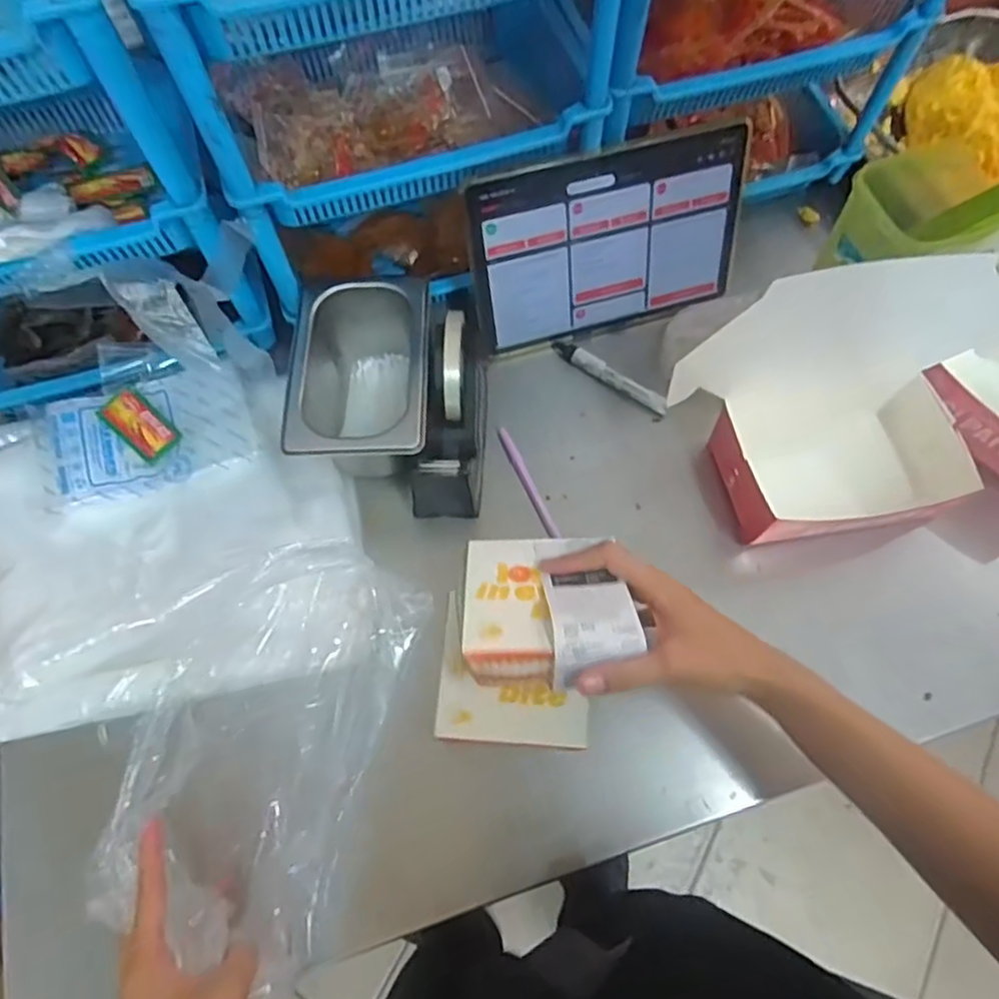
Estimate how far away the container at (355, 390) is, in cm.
57.6
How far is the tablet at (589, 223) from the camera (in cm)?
59.3
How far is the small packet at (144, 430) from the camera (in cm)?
57.3
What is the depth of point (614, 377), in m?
0.62
